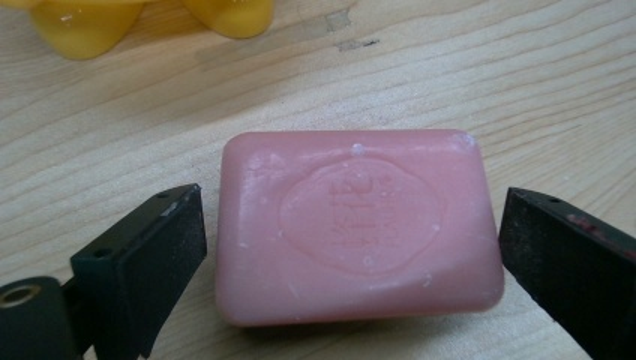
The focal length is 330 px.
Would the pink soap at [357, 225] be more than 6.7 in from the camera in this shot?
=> No
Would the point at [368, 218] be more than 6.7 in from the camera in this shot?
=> No
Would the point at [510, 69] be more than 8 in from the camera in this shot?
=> No
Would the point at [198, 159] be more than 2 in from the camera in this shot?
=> Yes
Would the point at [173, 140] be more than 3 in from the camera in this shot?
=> Yes
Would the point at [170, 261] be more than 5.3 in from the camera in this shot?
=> No
